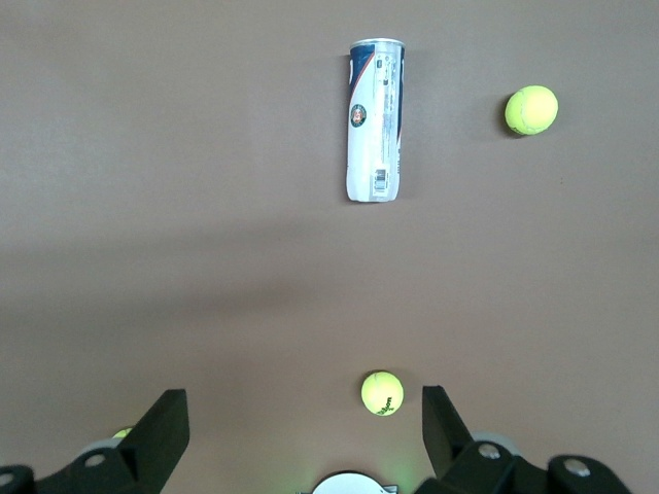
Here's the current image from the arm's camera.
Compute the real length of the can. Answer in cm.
approx. 21.2cm
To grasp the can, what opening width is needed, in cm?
approx. 7.2cm
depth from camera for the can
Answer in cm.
approx. 51.6cm
